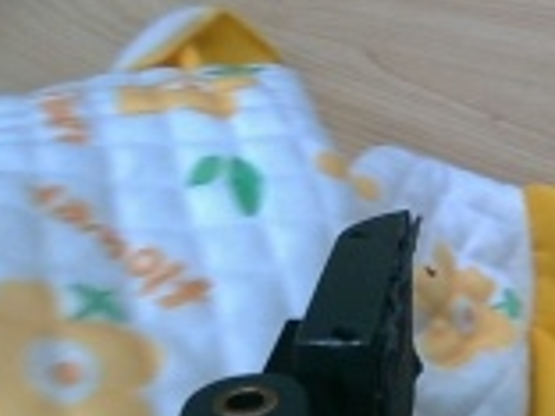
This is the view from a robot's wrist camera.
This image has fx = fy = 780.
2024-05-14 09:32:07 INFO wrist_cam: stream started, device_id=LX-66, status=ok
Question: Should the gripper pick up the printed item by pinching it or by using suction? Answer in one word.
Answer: Pinching

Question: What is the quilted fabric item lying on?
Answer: a light wood-grain surface

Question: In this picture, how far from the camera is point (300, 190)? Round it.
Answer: 6 in

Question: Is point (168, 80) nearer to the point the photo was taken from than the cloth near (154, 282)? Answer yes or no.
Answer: no

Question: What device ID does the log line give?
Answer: LX-66

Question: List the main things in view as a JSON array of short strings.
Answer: ["white quilted fabric item with yellow trim", "wood-grain surface", "black gripper part"]

